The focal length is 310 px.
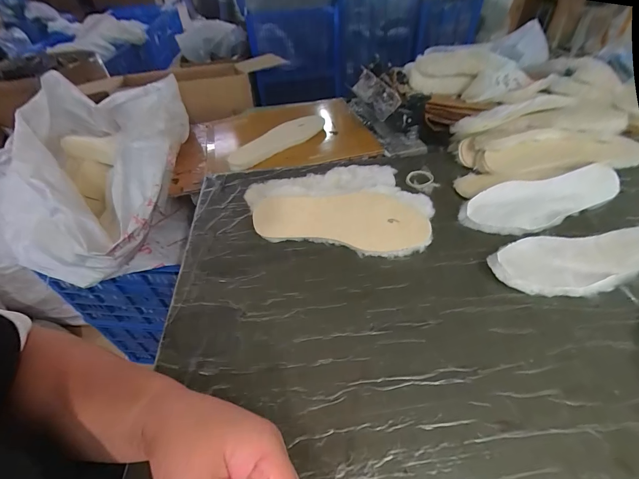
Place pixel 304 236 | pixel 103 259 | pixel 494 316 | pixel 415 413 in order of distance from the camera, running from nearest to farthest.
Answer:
pixel 415 413 < pixel 494 316 < pixel 304 236 < pixel 103 259

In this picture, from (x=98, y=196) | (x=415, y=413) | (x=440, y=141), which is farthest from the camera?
(x=98, y=196)

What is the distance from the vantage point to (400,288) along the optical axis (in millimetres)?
431

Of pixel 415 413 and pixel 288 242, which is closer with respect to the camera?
pixel 415 413

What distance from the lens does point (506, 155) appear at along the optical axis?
1.842ft

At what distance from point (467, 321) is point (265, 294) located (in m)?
0.27

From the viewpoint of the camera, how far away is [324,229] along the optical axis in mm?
472

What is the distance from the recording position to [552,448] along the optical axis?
295 millimetres

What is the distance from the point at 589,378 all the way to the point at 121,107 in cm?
109.7

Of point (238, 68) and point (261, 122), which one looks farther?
point (238, 68)

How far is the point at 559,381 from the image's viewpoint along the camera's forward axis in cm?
33.8

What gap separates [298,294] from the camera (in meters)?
0.43

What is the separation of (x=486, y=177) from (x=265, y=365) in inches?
19.87

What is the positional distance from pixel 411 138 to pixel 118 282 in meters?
0.81

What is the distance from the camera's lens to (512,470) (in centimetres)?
28.5

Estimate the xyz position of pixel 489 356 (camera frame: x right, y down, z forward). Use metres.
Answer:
(0.200, 0.138, 0.359)

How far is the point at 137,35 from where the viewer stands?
2183 millimetres

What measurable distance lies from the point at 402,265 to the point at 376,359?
0.15 metres

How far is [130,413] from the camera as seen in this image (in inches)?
8.49

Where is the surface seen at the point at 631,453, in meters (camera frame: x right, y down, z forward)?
(0.296, 0.203, 0.290)

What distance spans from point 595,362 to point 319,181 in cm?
46.3

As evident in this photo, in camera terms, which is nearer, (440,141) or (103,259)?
(103,259)

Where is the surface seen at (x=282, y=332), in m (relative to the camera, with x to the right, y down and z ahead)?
(-0.047, 0.118, 0.389)
